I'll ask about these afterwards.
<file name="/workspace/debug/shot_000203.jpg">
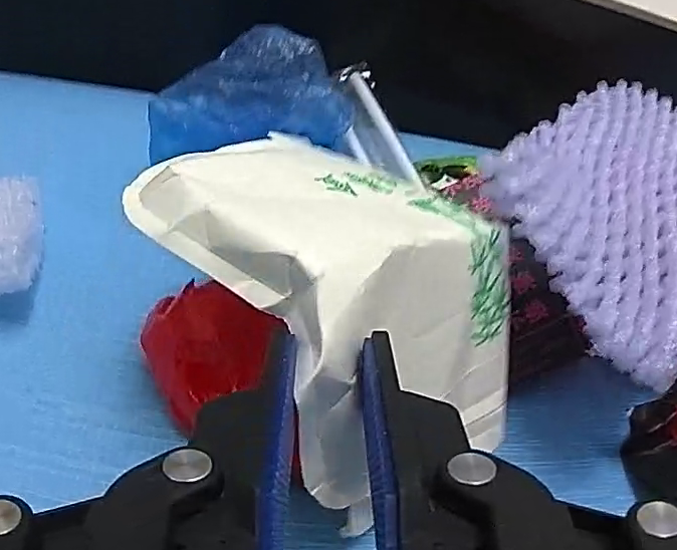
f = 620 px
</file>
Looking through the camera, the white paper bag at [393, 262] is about 13.3 cm away.
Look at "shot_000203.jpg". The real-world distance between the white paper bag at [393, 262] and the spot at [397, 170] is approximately 11.8 cm.
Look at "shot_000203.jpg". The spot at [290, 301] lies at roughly 12.5 cm from the camera.
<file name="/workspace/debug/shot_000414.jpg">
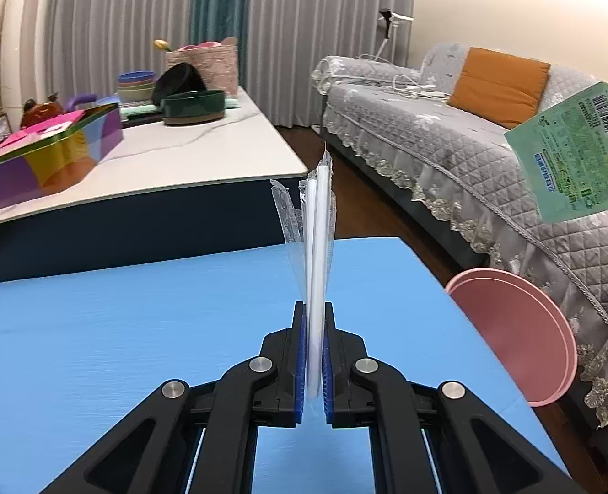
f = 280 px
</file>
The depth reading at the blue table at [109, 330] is 22.9 cm.
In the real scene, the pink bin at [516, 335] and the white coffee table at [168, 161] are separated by 62.0 cm, point to point.
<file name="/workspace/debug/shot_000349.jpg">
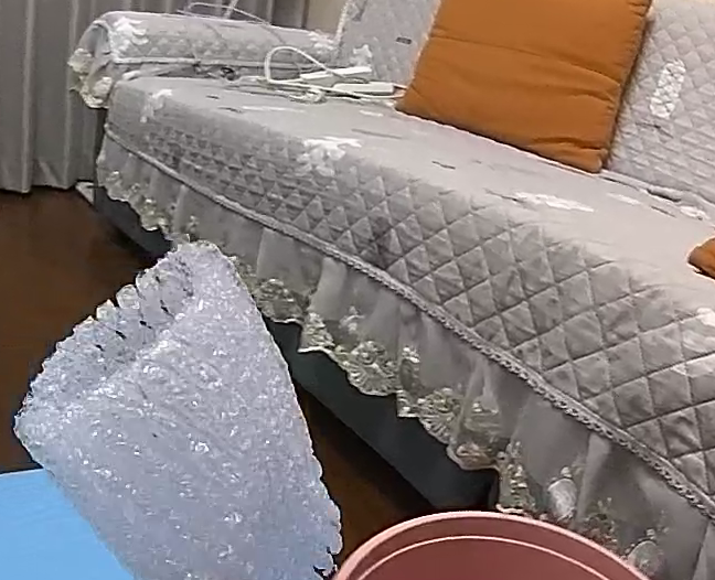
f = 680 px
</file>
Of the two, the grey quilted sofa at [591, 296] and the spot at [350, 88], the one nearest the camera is the grey quilted sofa at [591, 296].
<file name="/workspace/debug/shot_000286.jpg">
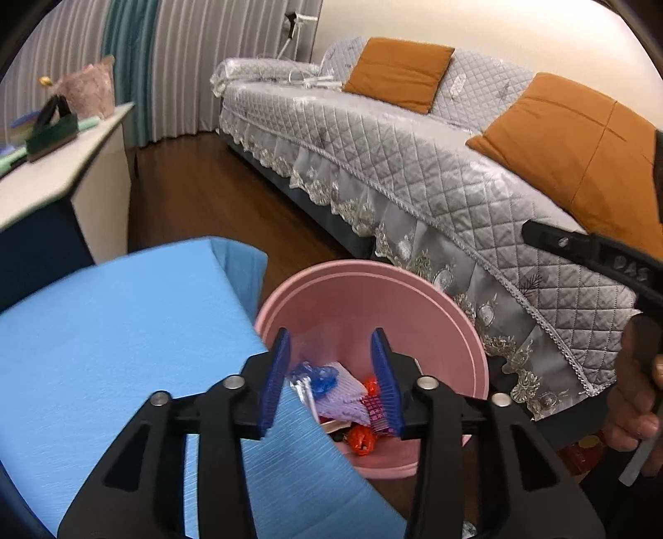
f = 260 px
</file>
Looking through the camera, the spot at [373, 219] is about 55.7 cm away.
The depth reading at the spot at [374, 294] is 34.0 cm.
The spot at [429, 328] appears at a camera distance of 32.1 cm.
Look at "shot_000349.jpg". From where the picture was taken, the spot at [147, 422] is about 9.9 cm away.
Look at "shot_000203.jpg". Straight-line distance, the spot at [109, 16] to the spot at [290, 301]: 21.5 cm.
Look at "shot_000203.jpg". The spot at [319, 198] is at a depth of 14.6 cm.
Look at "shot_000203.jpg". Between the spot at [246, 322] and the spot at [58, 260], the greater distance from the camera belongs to the spot at [58, 260].
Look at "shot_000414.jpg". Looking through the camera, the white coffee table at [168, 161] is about 32.3 cm away.
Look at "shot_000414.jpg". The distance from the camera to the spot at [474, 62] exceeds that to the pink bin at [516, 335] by 63.2 cm.
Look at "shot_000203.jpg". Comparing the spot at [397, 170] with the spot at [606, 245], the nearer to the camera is the spot at [606, 245].
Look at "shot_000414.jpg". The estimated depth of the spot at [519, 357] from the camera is 36.9 cm.
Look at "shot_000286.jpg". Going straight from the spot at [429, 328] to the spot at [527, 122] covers 44.8 cm.
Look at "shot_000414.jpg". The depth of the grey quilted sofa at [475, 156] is 60.8 cm.
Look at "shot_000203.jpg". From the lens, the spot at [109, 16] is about 26.5 cm away.
